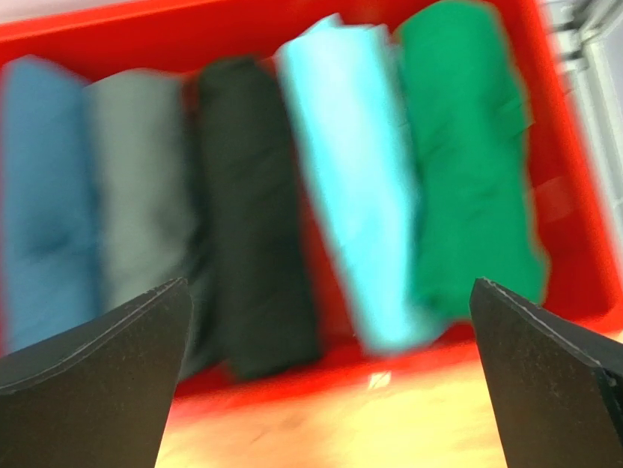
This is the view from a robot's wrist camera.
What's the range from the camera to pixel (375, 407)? 14.5 in.
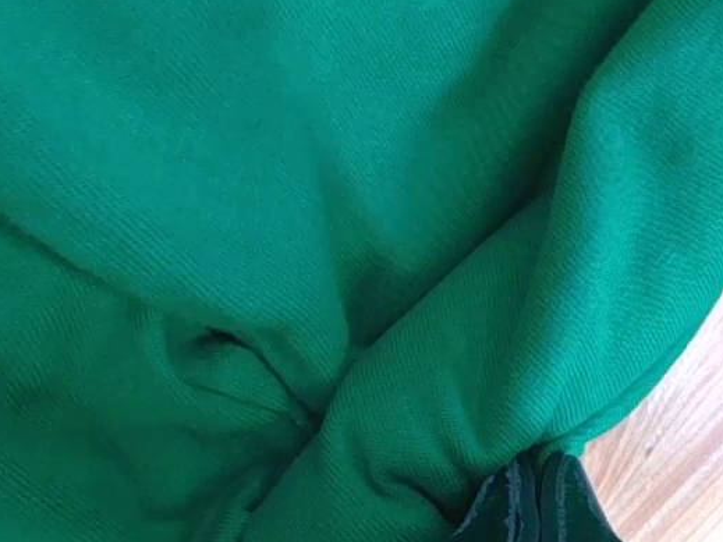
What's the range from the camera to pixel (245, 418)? 5.5 in.
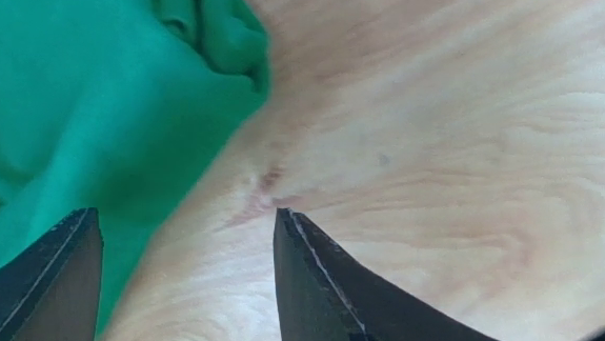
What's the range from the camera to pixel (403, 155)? 7.2 in.
